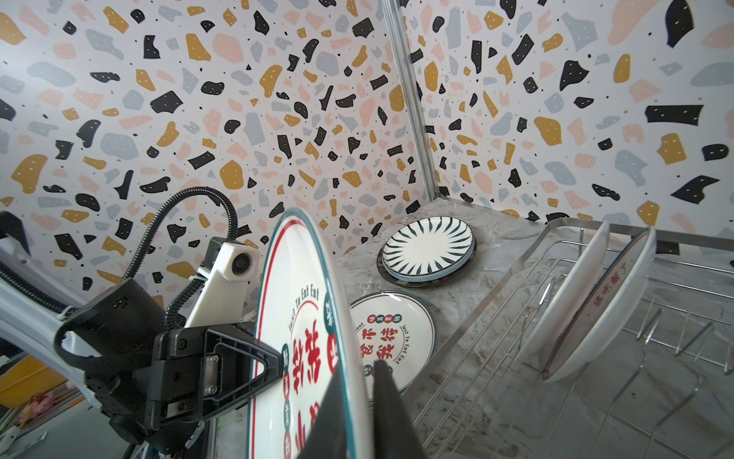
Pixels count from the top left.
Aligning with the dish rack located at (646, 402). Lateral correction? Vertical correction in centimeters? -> Go 30.5 centimeters right and 19.1 centimeters down.
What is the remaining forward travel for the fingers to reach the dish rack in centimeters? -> 10.0 centimeters from the fingertips.
